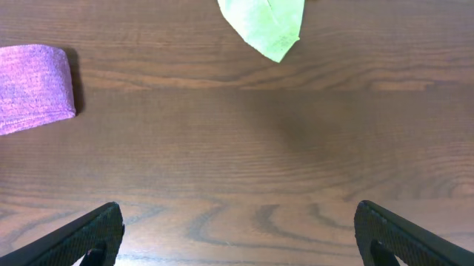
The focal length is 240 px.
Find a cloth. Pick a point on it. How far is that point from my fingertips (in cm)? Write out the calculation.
Where the fingertips would meet: pixel (234, 220), depth ~ 9.5 cm
Cloth: pixel (37, 98), depth ~ 31.8 cm
Forward = object depth - fingertip depth = 31.8 - 9.5 = 22.3 cm
Right of the fingertips ~ -26.4 cm
Down from the fingertips ~ -8.0 cm
Straight-line distance = sqrt(forward**2 + right**2 + down**2) = sqrt(22.3**2 + (-26.4)**2 + (-8.0)**2) = 35.5 cm
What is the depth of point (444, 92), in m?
0.415
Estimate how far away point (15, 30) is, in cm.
38.8
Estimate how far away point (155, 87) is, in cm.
37.7
